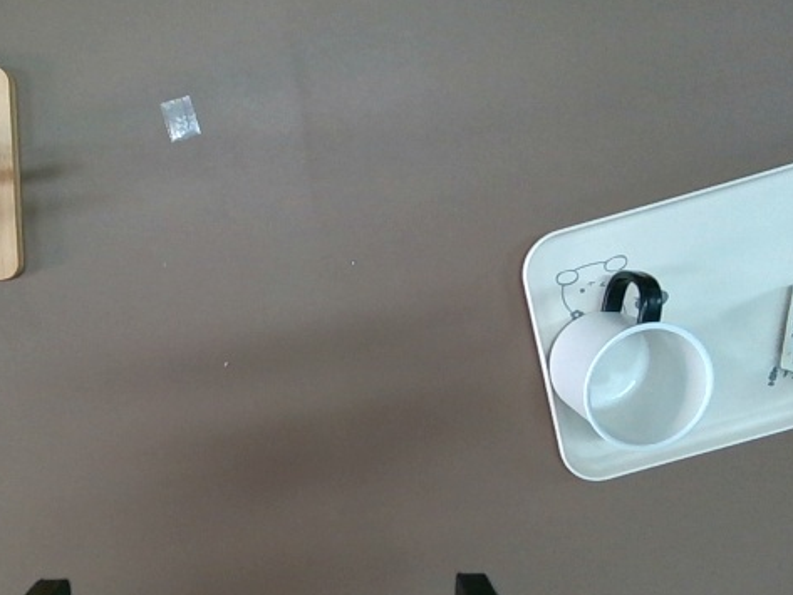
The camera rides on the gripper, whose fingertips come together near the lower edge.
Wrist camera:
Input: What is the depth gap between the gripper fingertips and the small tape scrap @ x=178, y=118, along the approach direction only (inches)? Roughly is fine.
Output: 14 in.
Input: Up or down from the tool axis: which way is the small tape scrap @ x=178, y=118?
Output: Up.
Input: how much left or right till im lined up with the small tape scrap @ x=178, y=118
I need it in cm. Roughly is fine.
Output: 9 cm to the left.
